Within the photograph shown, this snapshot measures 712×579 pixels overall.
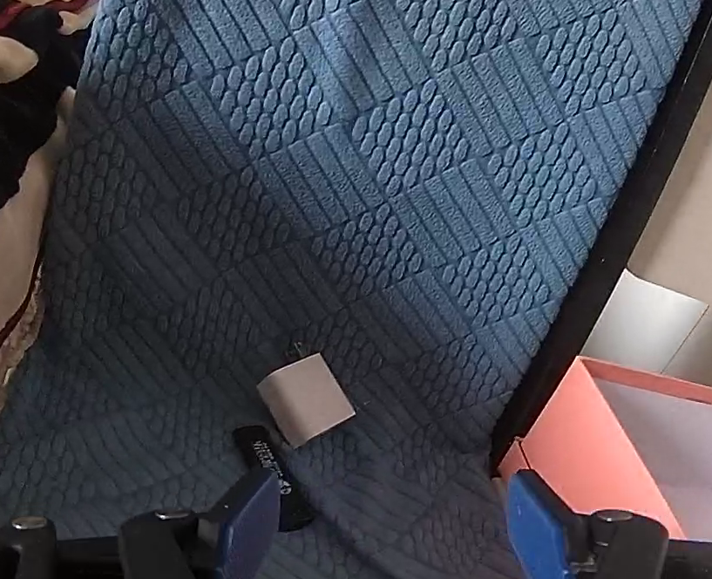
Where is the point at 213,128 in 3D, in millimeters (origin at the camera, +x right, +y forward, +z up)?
(-86, 379, 97)

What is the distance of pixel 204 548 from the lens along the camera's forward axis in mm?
97

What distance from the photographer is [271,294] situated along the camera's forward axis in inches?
17.48

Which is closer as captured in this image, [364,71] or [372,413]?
[364,71]

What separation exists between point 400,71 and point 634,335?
0.881m

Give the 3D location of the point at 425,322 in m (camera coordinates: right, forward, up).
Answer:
(0.049, 0.457, -0.023)

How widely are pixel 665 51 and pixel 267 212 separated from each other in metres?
0.279

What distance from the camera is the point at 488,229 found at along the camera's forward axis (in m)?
0.426

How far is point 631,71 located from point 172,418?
0.375m

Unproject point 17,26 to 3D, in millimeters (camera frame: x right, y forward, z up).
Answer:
(-234, 382, 183)

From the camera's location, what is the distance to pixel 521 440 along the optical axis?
0.478m

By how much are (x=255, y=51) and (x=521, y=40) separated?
0.522ft

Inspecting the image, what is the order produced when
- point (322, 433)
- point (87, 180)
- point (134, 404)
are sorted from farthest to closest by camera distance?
point (322, 433)
point (134, 404)
point (87, 180)

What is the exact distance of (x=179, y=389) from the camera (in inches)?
17.33

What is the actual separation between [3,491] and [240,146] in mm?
244

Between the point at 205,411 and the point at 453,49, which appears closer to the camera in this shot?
the point at 453,49

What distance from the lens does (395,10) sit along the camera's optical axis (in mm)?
358

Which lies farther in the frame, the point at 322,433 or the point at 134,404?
the point at 322,433

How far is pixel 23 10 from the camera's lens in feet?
1.313

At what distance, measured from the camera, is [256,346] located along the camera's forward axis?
1.503 feet

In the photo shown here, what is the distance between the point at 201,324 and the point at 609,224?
28.5cm

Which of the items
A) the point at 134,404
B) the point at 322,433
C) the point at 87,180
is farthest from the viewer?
the point at 322,433

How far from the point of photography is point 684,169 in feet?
1.360
